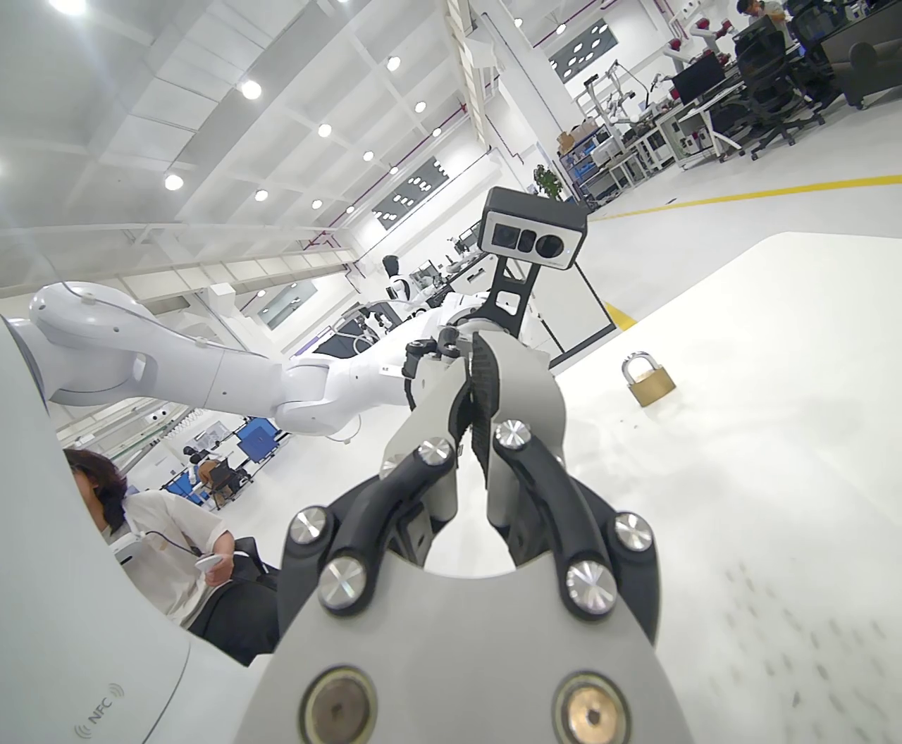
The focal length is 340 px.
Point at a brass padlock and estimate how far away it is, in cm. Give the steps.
Location: (652, 383)
Edges: (629, 387), (660, 366)
Size in pixels = sqrt((660 - 629)^2 + (387 - 366)^2) = 37 px
Physical size: about 4.2 cm
Distance = focal length * physical size / size in pixels = 340 * 4.2 / 37 = 38.6 cm
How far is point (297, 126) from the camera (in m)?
4.236
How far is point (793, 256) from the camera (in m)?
0.420
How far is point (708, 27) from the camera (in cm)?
402.2
